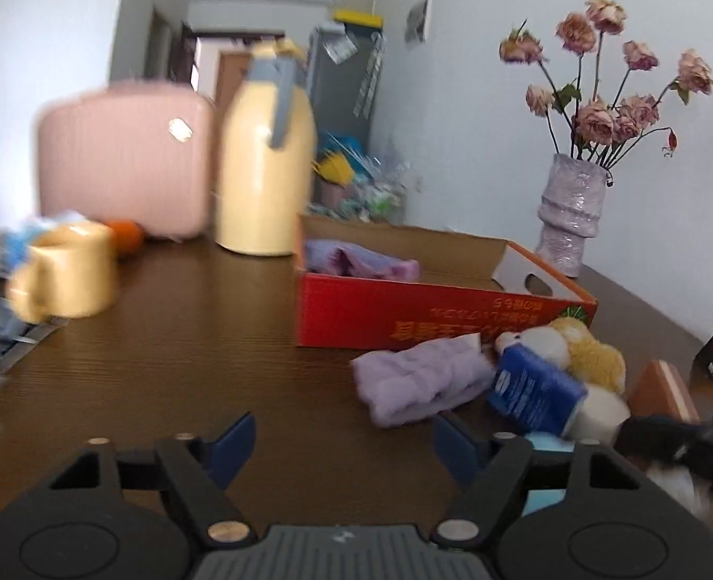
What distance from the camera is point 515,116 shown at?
4.051 ft

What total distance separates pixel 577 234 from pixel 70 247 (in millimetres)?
822

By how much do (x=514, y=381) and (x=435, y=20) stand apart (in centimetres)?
223.3

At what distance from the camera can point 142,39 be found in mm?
2447

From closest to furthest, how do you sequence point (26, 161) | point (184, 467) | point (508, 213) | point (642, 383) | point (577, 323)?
point (184, 467)
point (642, 383)
point (577, 323)
point (508, 213)
point (26, 161)

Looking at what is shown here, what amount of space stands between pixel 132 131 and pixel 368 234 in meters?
0.382

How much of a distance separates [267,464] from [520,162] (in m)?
1.308

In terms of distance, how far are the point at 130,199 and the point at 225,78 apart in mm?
4774

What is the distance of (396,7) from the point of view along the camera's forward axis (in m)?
2.428

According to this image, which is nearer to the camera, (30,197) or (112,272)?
(112,272)

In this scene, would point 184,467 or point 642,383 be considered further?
point 642,383

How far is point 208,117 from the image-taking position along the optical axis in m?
0.509

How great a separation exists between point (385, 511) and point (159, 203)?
52.6 cm

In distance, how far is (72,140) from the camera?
1.455ft

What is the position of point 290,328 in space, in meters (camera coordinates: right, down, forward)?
(-0.064, 0.037, 0.380)

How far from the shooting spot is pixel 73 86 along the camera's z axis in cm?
192.1

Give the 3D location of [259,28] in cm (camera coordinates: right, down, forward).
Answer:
(-110.8, -311.5, 380.0)

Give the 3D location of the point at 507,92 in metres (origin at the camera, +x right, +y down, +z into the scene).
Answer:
(0.564, -0.749, 1.266)

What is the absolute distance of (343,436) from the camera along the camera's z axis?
0.255 metres

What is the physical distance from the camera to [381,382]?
0.875ft

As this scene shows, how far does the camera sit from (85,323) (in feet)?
1.060

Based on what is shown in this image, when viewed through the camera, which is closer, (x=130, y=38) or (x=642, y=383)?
(x=642, y=383)

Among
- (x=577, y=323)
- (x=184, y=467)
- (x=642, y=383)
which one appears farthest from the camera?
(x=577, y=323)
